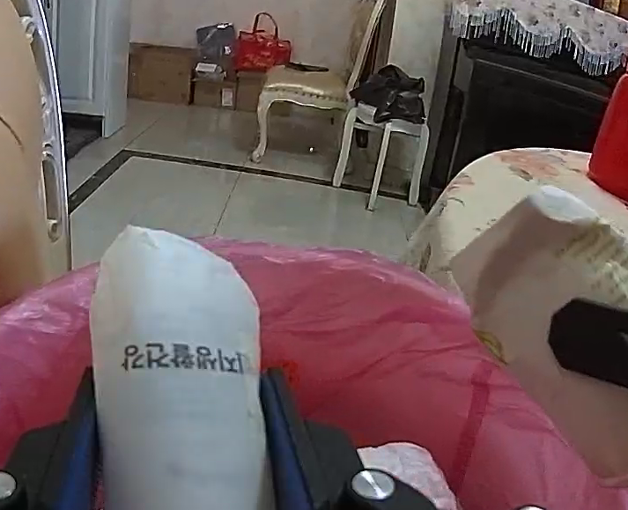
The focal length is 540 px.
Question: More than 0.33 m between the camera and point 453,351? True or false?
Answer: false

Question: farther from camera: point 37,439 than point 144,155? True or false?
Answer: false

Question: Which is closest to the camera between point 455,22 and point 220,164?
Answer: Point 455,22, I think.

